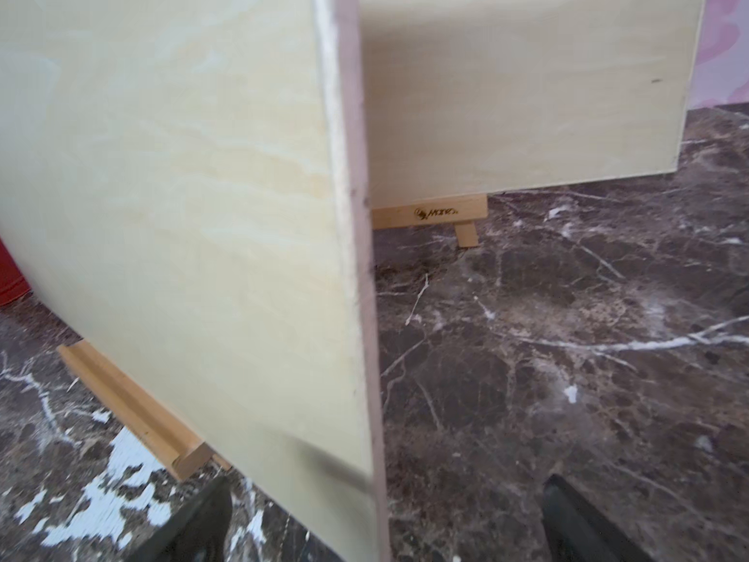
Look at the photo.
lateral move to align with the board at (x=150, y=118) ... left 69 mm
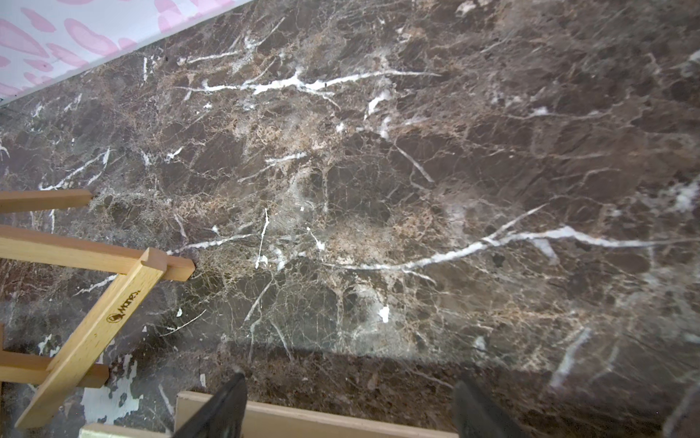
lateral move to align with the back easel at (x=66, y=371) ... left 254 mm
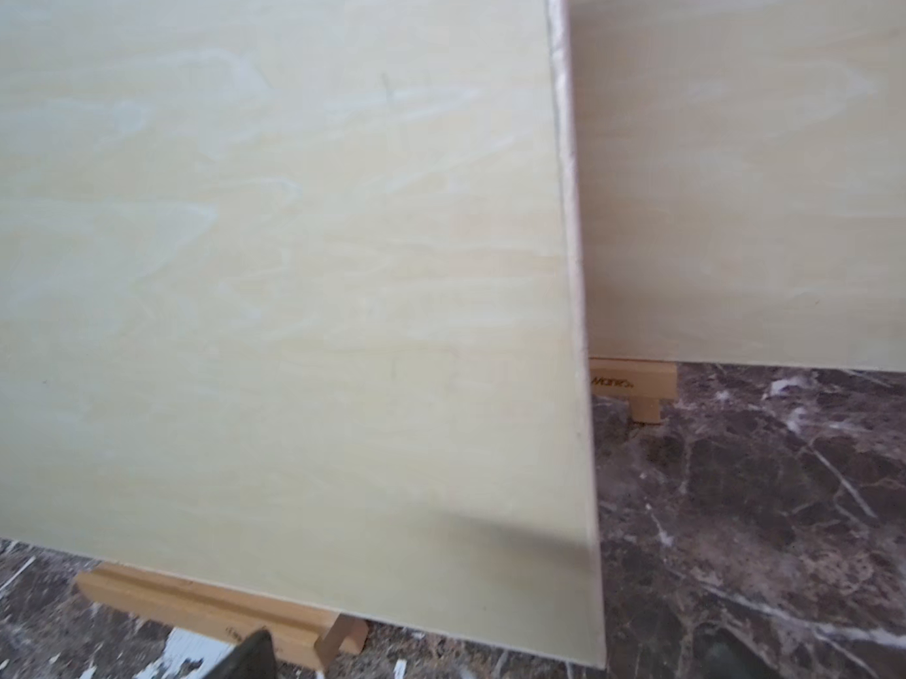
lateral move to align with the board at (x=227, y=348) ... left 106 mm
